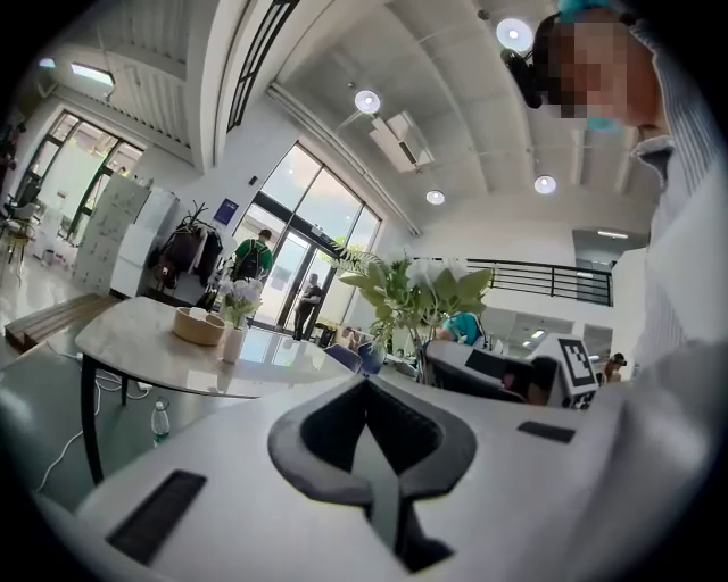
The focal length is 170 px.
deeper object, the spot at (217,363) vs the spot at (340,208): the spot at (340,208)
vase pixel: (233,338)
the spot at (447,219) z-depth: 5.44 metres
